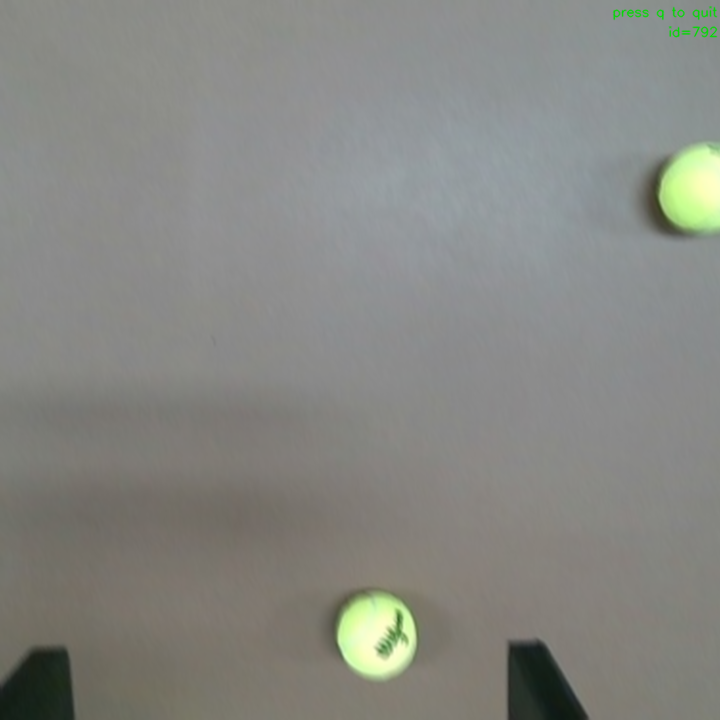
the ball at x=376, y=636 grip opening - 7.0 centimetres
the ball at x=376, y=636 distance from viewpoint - 61.6 centimetres
